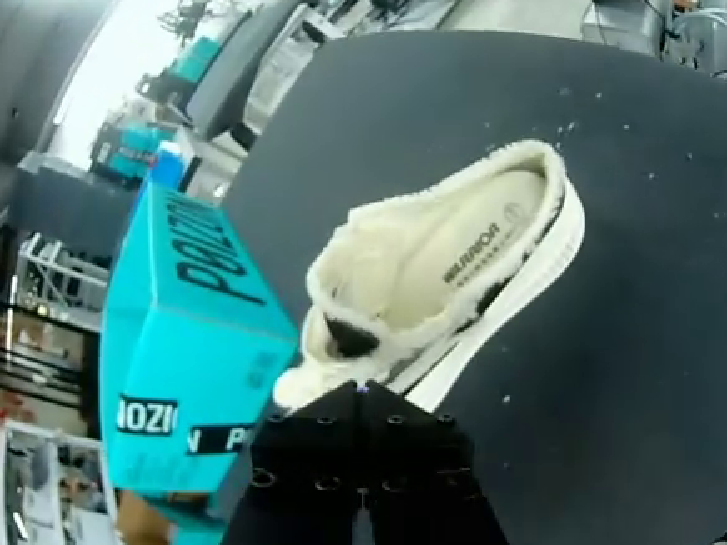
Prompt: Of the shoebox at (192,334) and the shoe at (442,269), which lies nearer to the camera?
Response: shoe

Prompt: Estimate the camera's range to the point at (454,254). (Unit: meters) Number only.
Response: 0.224

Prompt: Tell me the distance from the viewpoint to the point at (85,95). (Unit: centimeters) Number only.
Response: 316.2

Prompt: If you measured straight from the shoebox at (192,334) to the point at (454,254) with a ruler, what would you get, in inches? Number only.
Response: 8.7

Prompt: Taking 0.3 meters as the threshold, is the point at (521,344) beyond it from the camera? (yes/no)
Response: no

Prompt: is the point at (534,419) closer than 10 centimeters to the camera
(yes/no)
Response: no

